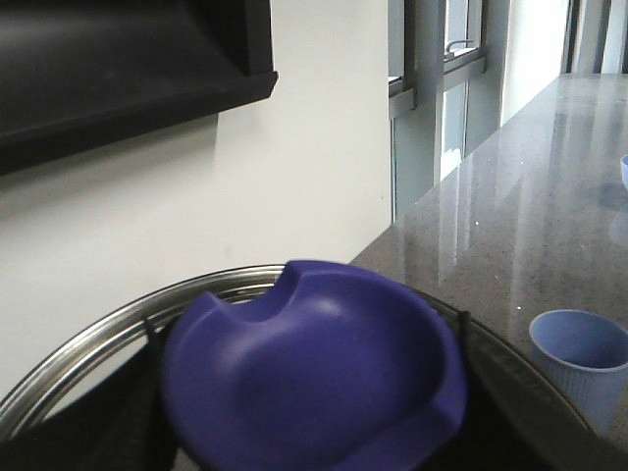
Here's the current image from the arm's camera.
**Need depth of the spot at pixel [70, 169] from the camera.
A) 36.7 centimeters
B) 19.2 centimeters
C) 70.3 centimeters**
A

**Can you tell how far the spot at pixel [346, 228] is from the camera?
A) 261.2 centimeters
B) 75.6 centimeters
C) 140.5 centimeters**
B

**Do you think the spot at pixel [354, 444] or the spot at pixel [108, 152] is closer to the camera?
A) the spot at pixel [108, 152]
B) the spot at pixel [354, 444]**
B

**Which of the two, the spot at pixel [575, 455] or the spot at pixel [367, 345], is further from the camera?
A) the spot at pixel [367, 345]
B) the spot at pixel [575, 455]**
A

**Quick one: depth of the spot at pixel [278, 328]?
A) 1.0 centimeters
B) 2.1 centimeters
C) 4.5 centimeters
D) 9.5 centimeters**
D

